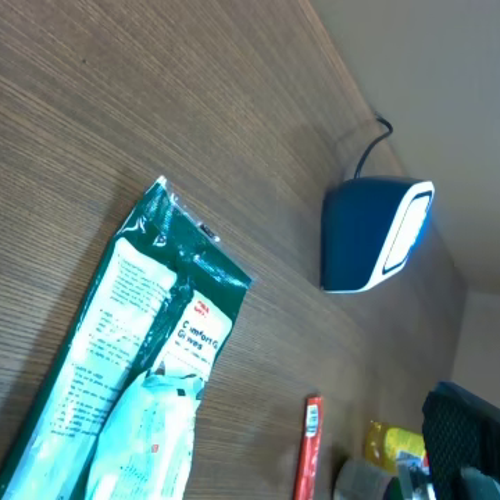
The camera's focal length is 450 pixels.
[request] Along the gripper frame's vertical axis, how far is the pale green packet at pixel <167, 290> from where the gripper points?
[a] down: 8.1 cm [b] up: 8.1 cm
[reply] a
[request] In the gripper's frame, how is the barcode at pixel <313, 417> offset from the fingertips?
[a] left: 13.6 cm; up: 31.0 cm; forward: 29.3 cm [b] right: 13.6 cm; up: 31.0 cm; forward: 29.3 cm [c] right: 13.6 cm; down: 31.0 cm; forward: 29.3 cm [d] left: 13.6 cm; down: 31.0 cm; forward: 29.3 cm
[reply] c
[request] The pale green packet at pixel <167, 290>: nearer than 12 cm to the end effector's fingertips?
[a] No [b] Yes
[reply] a
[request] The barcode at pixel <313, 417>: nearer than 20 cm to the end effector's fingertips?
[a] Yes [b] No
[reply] b
